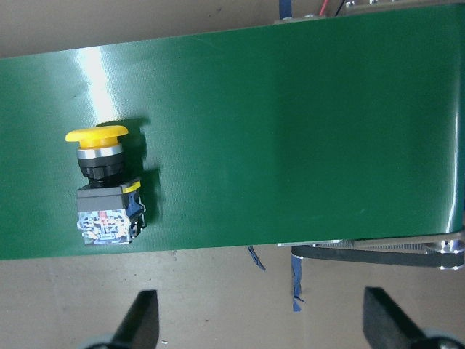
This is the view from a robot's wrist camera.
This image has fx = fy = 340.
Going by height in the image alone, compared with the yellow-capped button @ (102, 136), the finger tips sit lower.
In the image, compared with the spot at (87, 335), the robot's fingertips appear higher.
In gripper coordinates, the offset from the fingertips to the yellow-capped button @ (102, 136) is 10 cm left, 8 cm up and 7 cm forward.
